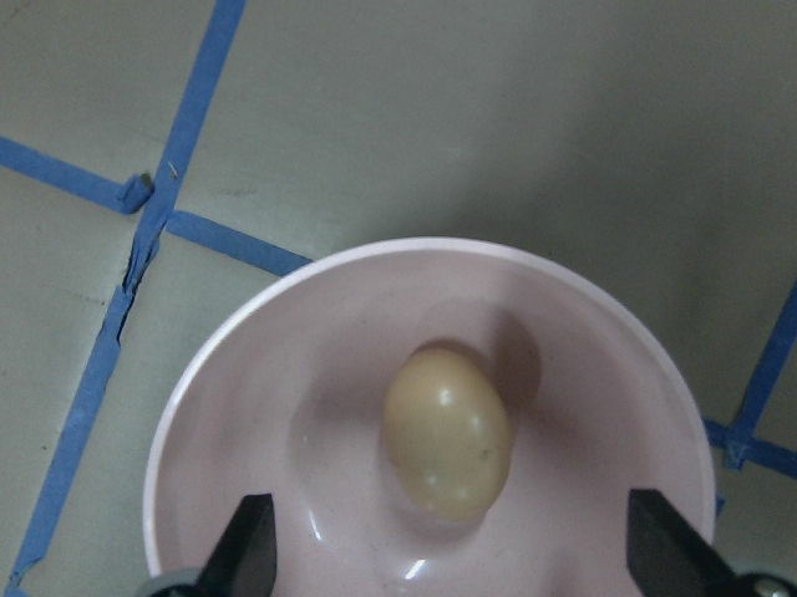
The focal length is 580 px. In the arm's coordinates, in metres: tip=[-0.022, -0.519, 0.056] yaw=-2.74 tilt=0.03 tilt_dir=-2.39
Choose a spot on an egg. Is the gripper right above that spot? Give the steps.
Egg: at (446, 429)
Going straight down, the gripper lands at: (439, 477)
Error right in the image ≈ 0.002 m
Error up in the image ≈ 0.015 m
Image right, in the arm's axes = (cos(yaw), sin(yaw)) = (cos(-2.74), sin(-2.74)) = (-0.920, -0.391)
Image up, in the arm's axes = (-sin(yaw), cos(yaw)) = (0.391, -0.920)
Move = error right * image right + error up * image up = 0.002 * (-0.920, -0.391) + 0.015 * (0.391, -0.920) = (0.004, -0.015) m
Target = tip + move = (-0.022, -0.519) + (0.004, -0.015) = (-0.018, -0.534) m
Length of the move = sqrt(0.004^2 + (-0.015)^2) = 0.016 m
Lined up (within 0.02 m)? 0.016 < 0.02, so yes
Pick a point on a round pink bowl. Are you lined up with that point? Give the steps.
Round pink bowl: at (272, 411)
Going straight down, the gripper lands at: (439, 477)
Error right in the image ≈ -0.056 m
Error up in the image ≈ 0.017 m
Image right, in the arm's axes = (cos(yaw), sin(yaw)) = (cos(-2.74), sin(-2.74)) = (-0.920, -0.391)
Image up, in the arm's axes = (-sin(yaw), cos(yaw)) = (0.391, -0.920)
Move = error right * image right + error up * image up = -0.056 * (-0.920, -0.391) + 0.017 * (0.391, -0.920) = (0.058, 0.006) m
Target = tip + move = (-0.022, -0.519) + (0.058, 0.006) = (0.036, -0.513) m
Length of the move = sqrt(0.058^2 + 0.006^2) = 0.058 m
Lined up (within 0.02 m)? 0.058 >= 0.02, so no
